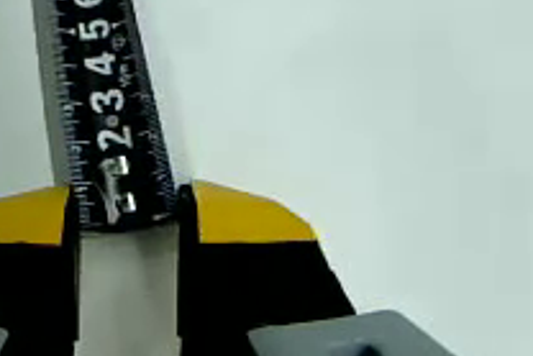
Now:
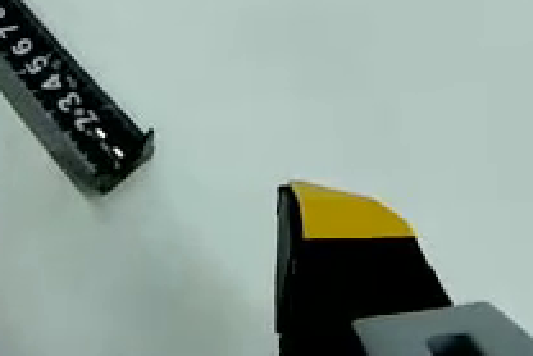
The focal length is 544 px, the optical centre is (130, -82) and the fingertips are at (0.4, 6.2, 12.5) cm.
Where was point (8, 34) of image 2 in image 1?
out of view
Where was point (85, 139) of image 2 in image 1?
[97, 168]
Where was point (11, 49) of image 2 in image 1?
out of view
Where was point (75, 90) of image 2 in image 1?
[122, 90]
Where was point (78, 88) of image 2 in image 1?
[127, 88]
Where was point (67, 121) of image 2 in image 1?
[90, 127]
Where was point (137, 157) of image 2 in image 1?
[147, 220]
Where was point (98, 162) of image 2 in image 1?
[94, 207]
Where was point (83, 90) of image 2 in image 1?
[132, 95]
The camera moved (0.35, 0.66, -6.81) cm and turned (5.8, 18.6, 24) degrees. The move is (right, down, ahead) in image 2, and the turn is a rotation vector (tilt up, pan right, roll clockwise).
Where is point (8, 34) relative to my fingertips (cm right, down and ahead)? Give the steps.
In image 1: out of view, so can't triangulate
Estimated depth ≈ 20.3 cm
Right of the camera ≈ -4.7 cm
Down from the camera ≈ 4.5 cm
Offset = (right, down, depth) − fingertips = (-4.7, 4.5, 20.3) − (0.4, 6.2, 12.5) = (-5.1, -1.7, 7.8) cm
Would the fingertips close on that exact spot? no
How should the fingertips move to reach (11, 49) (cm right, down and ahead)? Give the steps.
In image 1: out of view, so can't triangulate
Estimated depth ≈ 19.9 cm
Right of the camera ≈ -4.5 cm
Down from the camera ≈ 5.0 cm
Offset = (right, down, depth) − fingertips = (-4.5, 5.0, 19.9) − (0.4, 6.2, 12.5) = (-4.9, -1.2, 7.4) cm
Would the fingertips close on that exact spot? no
